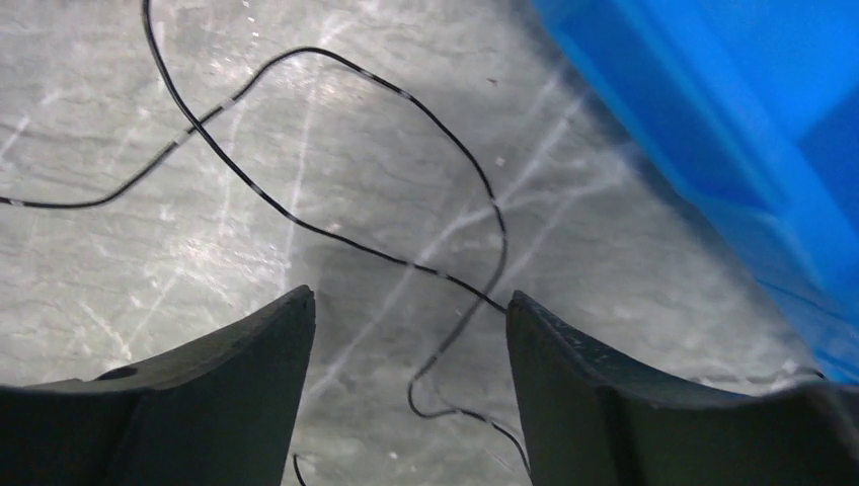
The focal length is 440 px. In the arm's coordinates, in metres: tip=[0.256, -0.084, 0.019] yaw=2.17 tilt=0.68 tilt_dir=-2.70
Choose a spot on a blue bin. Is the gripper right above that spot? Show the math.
Blue bin: at (723, 76)
Going straight down, the gripper lands at: (407, 285)
Gap right in the image ~ 0.067 m
Gap up in the image ~ 0.067 m
Image right, in the arm's axes = (cos(yaw), sin(yaw)) = (cos(2.17), sin(2.17)) = (-0.564, 0.826)
Image up, in the arm's axes = (-sin(yaw), cos(yaw)) = (-0.826, -0.564)
Move = gap right * image right + gap up * image up = 0.067 * (-0.564, 0.826) + 0.067 * (-0.826, -0.564) = (-0.093, 0.018) m
Target = tip + move = (0.256, -0.084) + (-0.093, 0.018) = (0.163, -0.066) m
Distance to move = sqrt((-0.093)**2 + 0.018**2) = 0.095 m
Lined up (within 0.02 m)? 0.095 >= 0.02, so no
